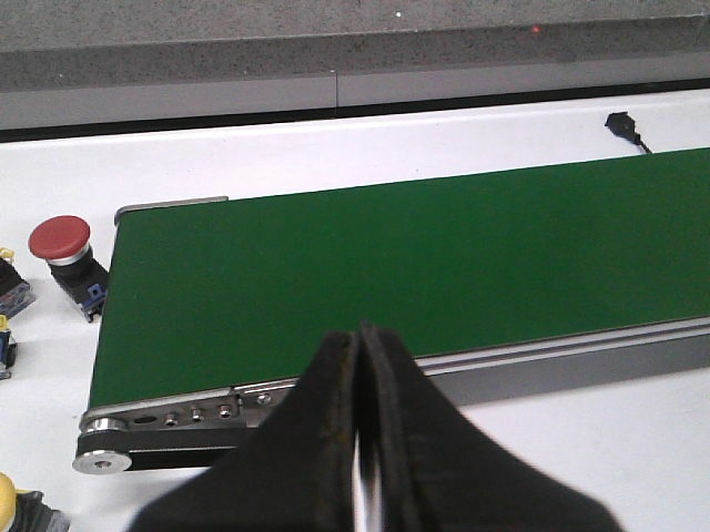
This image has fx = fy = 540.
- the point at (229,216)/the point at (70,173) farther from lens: the point at (70,173)
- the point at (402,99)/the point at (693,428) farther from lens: the point at (402,99)
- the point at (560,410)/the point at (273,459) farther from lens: the point at (560,410)
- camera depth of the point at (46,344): 15 inches
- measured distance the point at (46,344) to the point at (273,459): 15 inches
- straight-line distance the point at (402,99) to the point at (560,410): 14 inches
